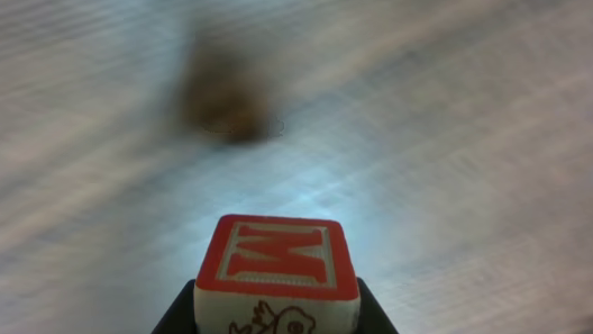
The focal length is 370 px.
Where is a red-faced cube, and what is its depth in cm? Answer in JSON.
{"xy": [275, 286], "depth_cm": 6.9}
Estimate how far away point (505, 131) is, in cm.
14.3
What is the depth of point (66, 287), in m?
0.149
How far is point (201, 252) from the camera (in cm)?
14.9
